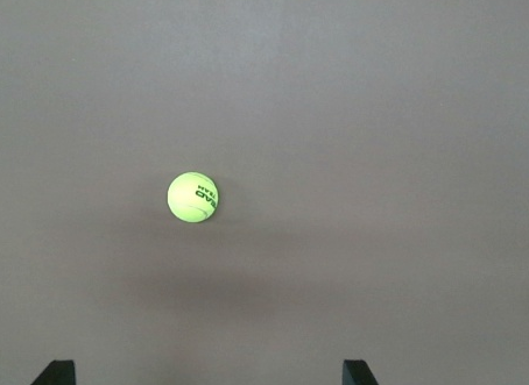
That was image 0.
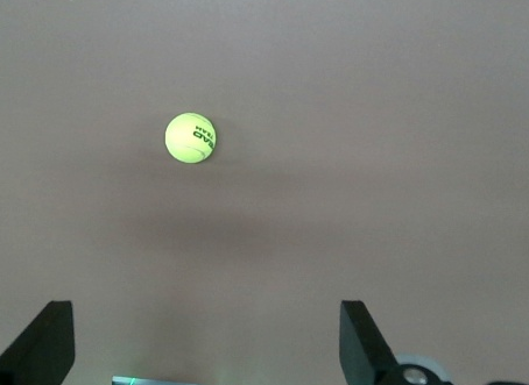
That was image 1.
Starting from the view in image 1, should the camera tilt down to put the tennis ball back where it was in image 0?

no

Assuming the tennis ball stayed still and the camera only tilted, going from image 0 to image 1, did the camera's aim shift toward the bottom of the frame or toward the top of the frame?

toward the bottom of the frame

